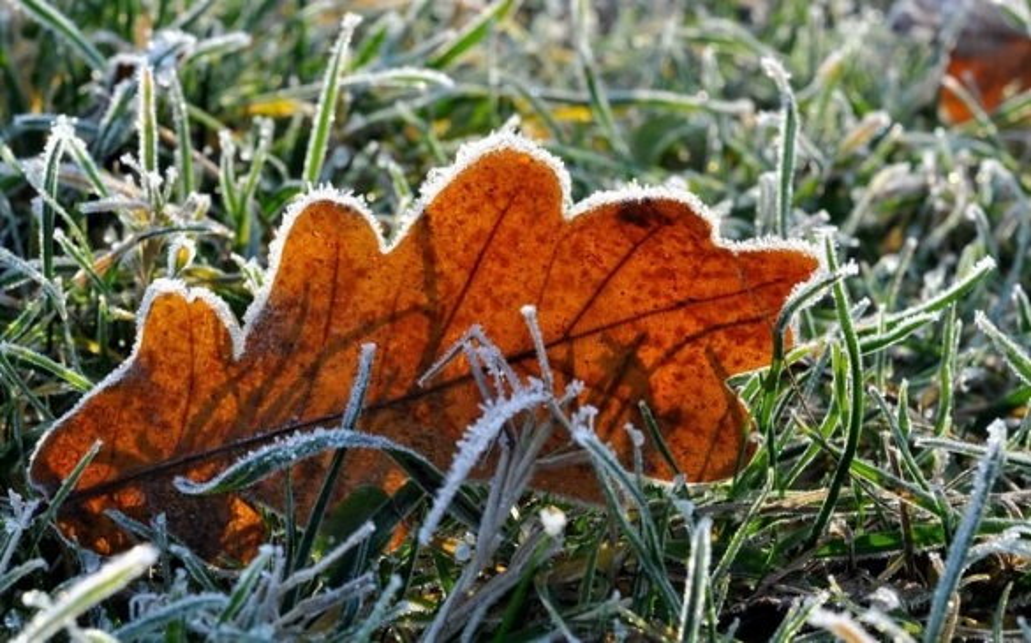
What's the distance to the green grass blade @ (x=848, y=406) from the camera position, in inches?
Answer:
10.1
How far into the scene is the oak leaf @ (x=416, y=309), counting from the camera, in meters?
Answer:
0.246
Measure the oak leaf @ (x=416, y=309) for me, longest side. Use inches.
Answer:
3.7
